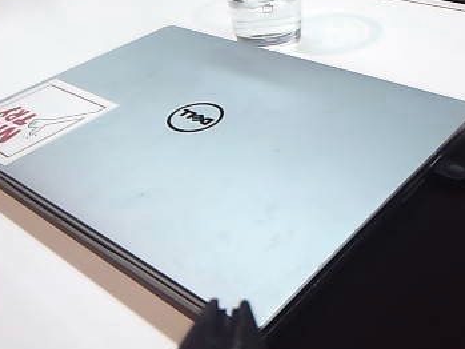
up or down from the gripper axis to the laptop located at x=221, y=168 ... down
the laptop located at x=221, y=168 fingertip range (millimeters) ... 276
